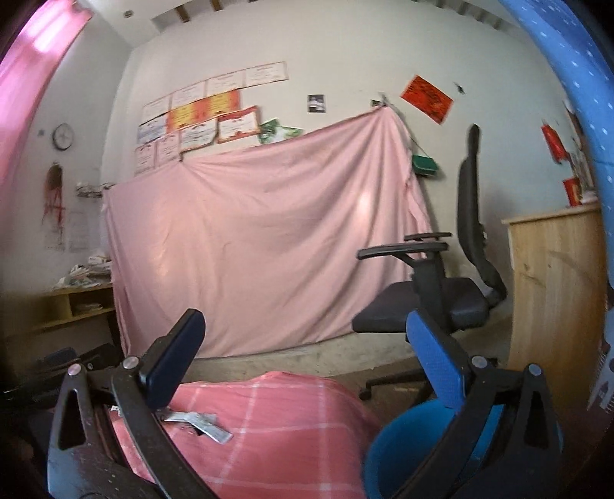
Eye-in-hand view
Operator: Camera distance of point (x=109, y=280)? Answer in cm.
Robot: 105.8
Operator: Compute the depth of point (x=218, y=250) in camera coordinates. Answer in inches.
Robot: 45.9
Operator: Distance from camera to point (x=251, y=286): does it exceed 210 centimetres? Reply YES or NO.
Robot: NO
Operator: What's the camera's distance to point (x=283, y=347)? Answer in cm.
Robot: 113.8
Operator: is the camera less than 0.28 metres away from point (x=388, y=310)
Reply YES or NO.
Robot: NO
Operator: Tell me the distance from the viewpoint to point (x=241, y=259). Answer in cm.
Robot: 116.1
